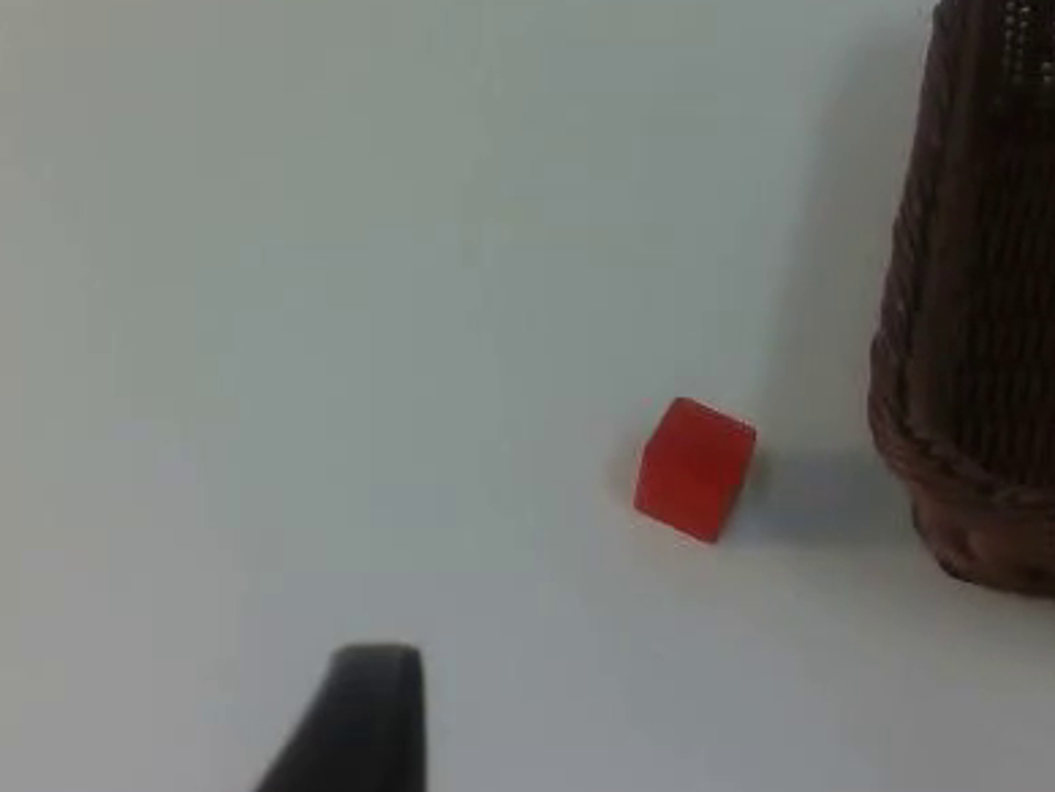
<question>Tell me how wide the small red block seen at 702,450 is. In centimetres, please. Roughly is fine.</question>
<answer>Approx. 3 cm</answer>
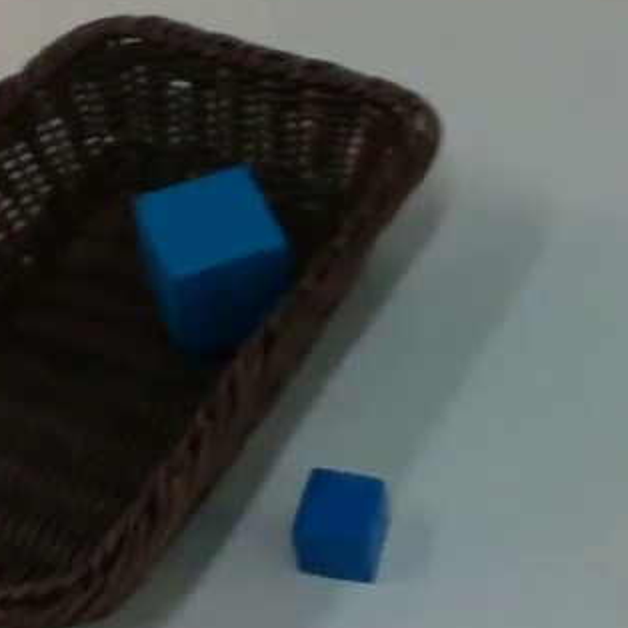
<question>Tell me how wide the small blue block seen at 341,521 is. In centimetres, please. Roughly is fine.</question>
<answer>Approx. 3 cm</answer>
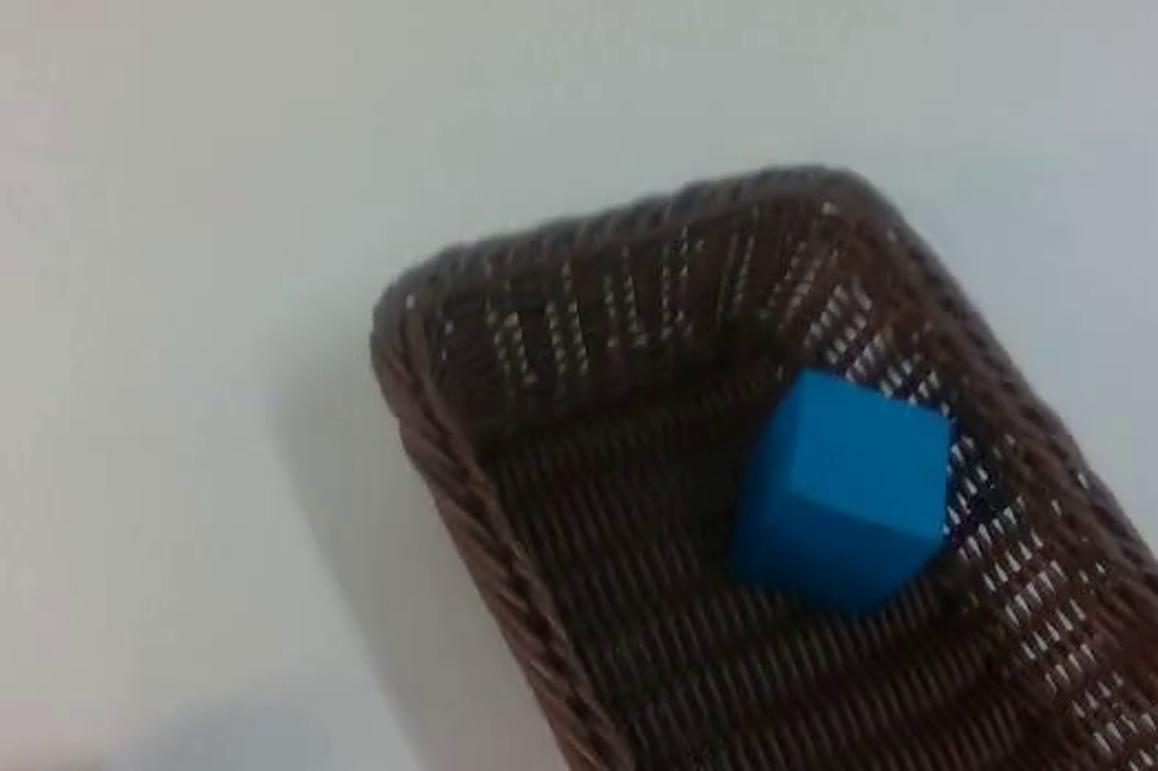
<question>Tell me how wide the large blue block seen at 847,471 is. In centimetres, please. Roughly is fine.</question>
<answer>Approx. 6 cm</answer>
